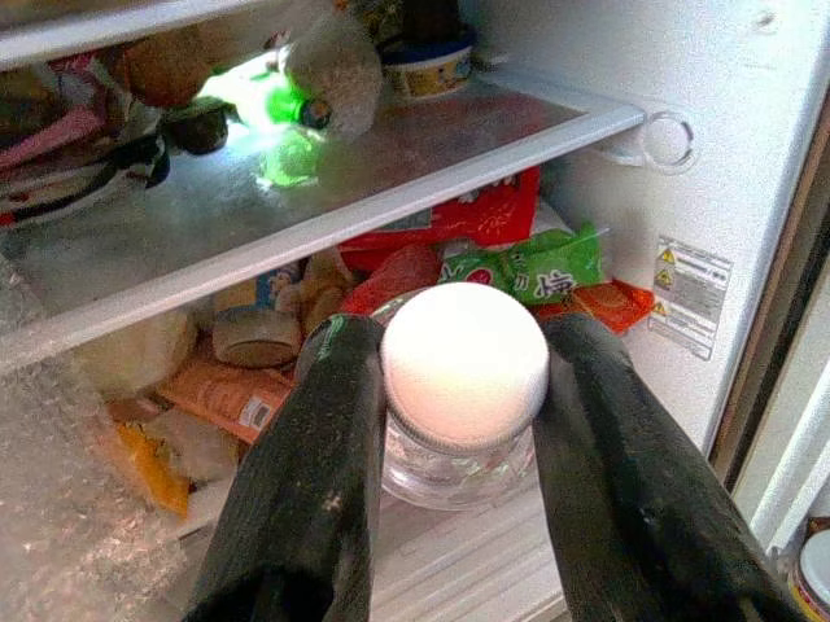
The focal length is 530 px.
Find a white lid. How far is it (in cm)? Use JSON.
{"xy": [462, 349], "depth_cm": 8.6}
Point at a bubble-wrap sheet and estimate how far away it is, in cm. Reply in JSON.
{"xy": [87, 551], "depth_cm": 28.6}
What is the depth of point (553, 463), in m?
0.084
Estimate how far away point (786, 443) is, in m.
0.452
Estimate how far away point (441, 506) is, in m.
0.119
